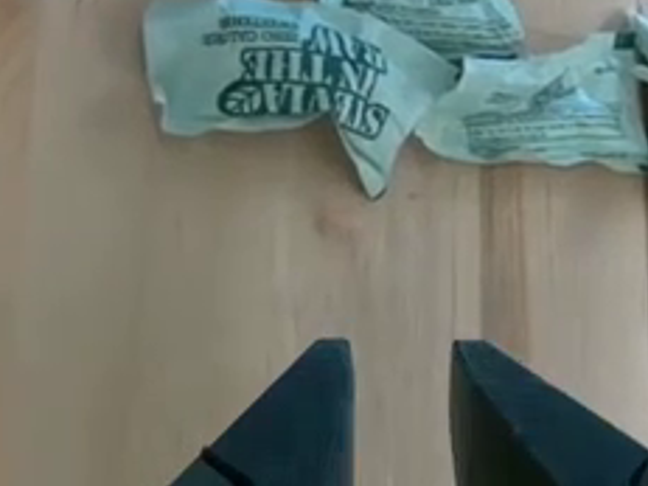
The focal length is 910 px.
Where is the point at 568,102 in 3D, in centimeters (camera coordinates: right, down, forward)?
(5.0, -2.9, 18.7)

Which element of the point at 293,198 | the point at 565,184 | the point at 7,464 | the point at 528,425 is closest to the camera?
the point at 528,425

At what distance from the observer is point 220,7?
0.157 meters

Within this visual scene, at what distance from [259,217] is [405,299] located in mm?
32

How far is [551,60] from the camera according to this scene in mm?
183

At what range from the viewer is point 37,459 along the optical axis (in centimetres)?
14.3

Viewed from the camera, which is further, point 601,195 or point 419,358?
point 601,195

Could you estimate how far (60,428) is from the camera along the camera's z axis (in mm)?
145

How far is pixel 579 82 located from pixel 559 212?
0.027 metres

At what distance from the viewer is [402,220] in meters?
0.176

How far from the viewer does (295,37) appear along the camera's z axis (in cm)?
15.5

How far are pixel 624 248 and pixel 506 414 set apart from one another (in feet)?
0.405

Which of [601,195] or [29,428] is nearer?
[29,428]

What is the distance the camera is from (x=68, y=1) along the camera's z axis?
156 mm

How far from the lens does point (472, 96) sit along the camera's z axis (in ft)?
0.561

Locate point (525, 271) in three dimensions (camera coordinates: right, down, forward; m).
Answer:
(0.041, 0.006, 0.186)

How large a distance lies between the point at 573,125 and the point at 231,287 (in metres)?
0.080

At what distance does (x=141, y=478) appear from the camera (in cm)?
14.9

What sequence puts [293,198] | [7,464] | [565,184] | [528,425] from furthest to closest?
[565,184] > [293,198] > [7,464] > [528,425]

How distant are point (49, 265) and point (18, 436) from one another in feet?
0.089

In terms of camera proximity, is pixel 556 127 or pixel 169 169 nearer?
pixel 169 169

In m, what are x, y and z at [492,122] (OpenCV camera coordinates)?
(0.032, -0.023, 0.176)
